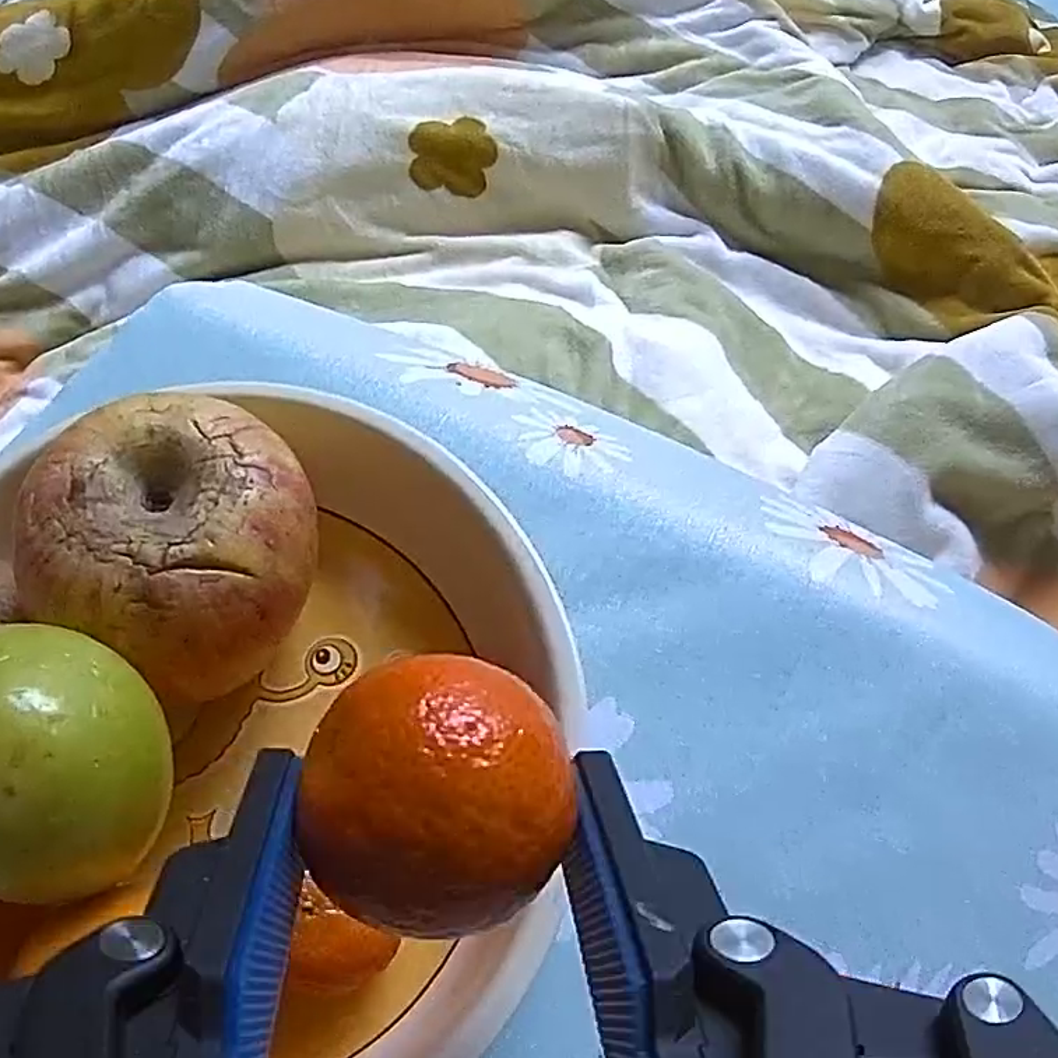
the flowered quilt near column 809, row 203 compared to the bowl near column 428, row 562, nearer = bowl
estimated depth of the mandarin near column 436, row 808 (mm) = 95
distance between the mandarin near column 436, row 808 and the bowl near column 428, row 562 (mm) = 119
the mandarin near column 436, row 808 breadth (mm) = 34
